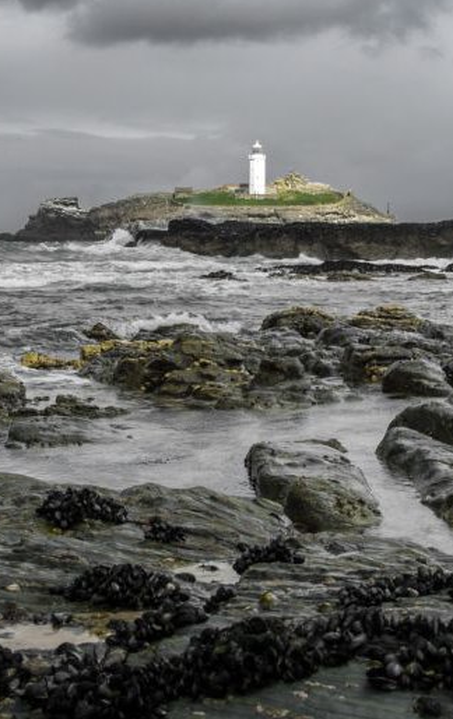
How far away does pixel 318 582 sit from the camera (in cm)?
726

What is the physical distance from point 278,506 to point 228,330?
21.9m

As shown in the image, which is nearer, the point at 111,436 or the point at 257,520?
the point at 257,520

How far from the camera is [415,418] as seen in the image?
1491cm

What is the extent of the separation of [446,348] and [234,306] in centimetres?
1939

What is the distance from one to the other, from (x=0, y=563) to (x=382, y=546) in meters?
3.70

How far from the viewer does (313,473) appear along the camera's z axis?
11.8 meters

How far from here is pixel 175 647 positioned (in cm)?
572

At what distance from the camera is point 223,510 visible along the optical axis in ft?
33.2

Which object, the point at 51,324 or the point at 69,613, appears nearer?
the point at 69,613

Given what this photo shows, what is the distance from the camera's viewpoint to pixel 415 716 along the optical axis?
4.73 metres

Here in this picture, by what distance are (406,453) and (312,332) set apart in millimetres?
17085

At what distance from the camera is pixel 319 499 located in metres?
10.8

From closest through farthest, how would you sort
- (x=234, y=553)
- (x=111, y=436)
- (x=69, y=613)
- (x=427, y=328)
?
(x=69, y=613), (x=234, y=553), (x=111, y=436), (x=427, y=328)

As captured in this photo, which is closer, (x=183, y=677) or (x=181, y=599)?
(x=183, y=677)

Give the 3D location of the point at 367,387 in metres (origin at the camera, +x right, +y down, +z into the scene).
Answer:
(3.31, 0.66, 20.42)

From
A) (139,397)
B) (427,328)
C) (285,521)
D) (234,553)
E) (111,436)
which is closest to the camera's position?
(234,553)

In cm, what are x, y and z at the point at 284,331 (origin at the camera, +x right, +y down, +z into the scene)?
(199, -96, 2968)

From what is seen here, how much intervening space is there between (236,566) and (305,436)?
7.87 m

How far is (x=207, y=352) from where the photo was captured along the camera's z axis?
2220 centimetres

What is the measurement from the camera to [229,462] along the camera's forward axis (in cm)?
1407

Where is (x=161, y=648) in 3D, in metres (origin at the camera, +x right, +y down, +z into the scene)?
(-0.41, 1.85, 5.72)

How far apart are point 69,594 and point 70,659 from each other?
1.84 meters
